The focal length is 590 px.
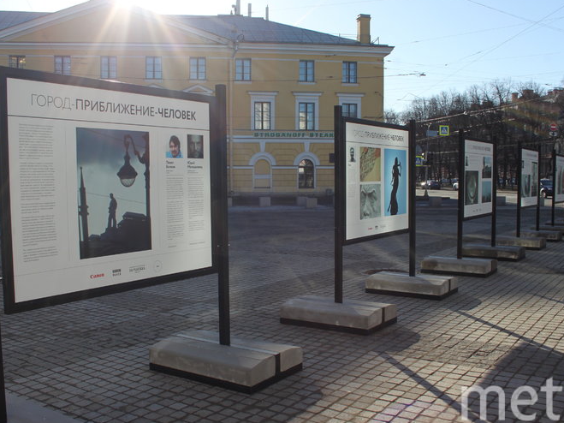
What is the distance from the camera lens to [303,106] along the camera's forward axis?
43.6 metres

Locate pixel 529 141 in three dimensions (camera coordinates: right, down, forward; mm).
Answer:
(27600, -7784, 66077)

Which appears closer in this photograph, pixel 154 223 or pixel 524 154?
pixel 154 223

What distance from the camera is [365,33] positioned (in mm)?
45313

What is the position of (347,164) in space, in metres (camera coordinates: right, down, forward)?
(0.81, -0.58, 7.34)

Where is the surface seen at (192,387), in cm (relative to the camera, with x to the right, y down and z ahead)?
(-75, 148, 495)

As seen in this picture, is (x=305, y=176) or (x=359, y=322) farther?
(x=305, y=176)

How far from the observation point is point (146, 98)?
4611 millimetres

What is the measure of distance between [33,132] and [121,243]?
42.1 inches

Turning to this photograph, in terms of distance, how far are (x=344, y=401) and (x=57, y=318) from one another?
449 centimetres

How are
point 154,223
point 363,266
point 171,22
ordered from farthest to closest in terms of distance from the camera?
point 171,22 → point 363,266 → point 154,223

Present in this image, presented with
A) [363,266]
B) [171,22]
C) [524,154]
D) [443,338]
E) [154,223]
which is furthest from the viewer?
[171,22]

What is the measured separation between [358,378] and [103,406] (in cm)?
213

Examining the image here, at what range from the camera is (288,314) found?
707cm

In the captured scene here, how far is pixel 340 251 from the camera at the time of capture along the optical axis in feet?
23.2

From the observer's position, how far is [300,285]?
9.89 metres

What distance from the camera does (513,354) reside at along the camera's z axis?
5783mm

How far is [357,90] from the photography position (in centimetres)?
4368

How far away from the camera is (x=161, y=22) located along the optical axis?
4105cm

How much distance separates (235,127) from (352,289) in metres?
34.1

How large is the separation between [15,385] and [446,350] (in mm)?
4037

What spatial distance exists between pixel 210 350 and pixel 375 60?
4129 centimetres

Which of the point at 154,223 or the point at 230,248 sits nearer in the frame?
the point at 154,223
